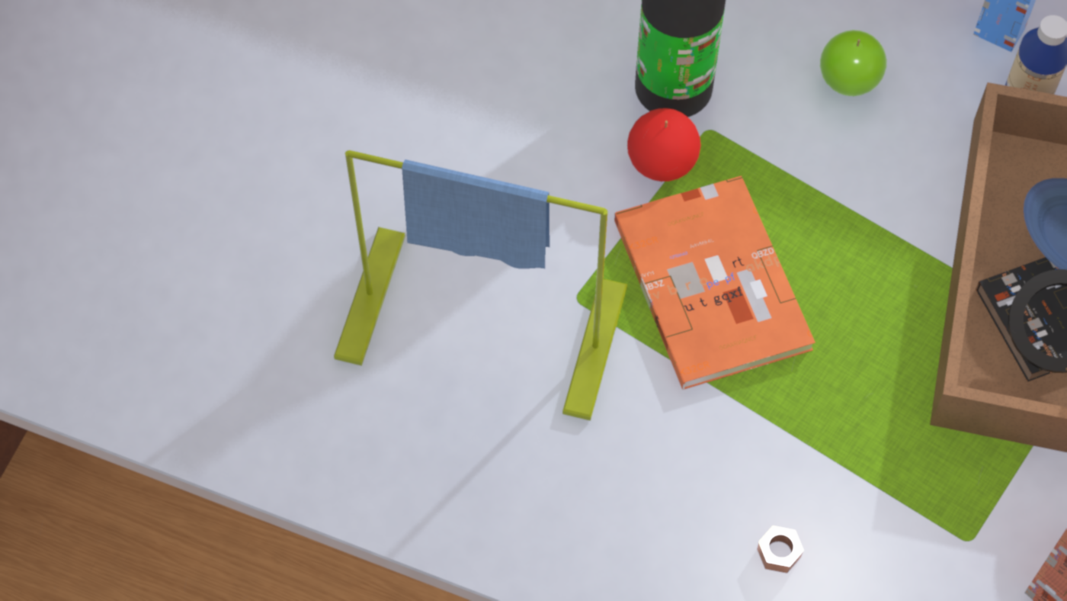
Along the camera's viewing axis, the book located at <713, 282> is 2.10 meters out.
The Euclidean distance from the bottle located at <1041, 57> to the spot at pixel <1035, 186> measures 0.14 meters.
The spot at pixel <684, 293> lies at roughly 2.10 meters from the camera.
Judging by eye, the bottle located at <1041, 57> is 2.14 meters from the camera.
As for the spot at pixel <626, 27> and the nut located at <786, 538>, the farther away is the spot at pixel <626, 27>.
The camera is separated from the spot at pixel <763, 332> by 2.08 meters.
